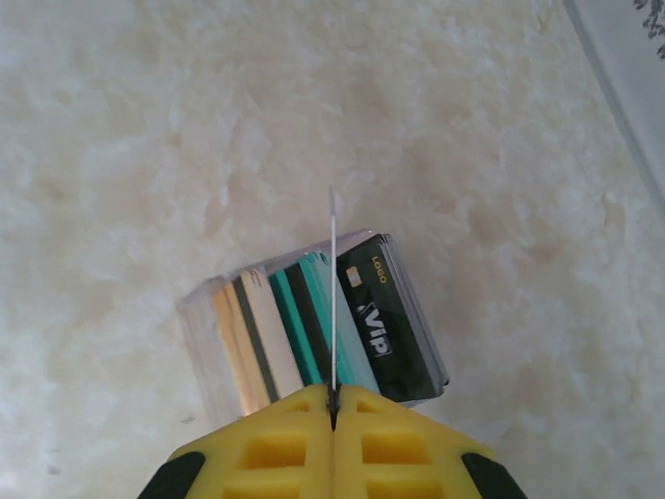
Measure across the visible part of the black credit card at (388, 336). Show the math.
Physical size: about 8.8 cm
Endpoints: (356, 247), (411, 399)
Size in pixels = sqrt((411 - 356)^2 + (399 - 247)^2) = 162 px
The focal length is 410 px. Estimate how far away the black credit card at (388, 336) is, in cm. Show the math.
Depth = focal length * physical size / size in pixels = 410 * 8.8 / 162 = 22.3 cm
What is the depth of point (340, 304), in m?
0.221
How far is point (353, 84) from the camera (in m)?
0.344
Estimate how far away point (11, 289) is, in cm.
23.9
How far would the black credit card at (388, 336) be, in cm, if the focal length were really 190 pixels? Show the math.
Depth = focal length * physical size / size in pixels = 190 * 8.8 / 162 = 10.3 cm
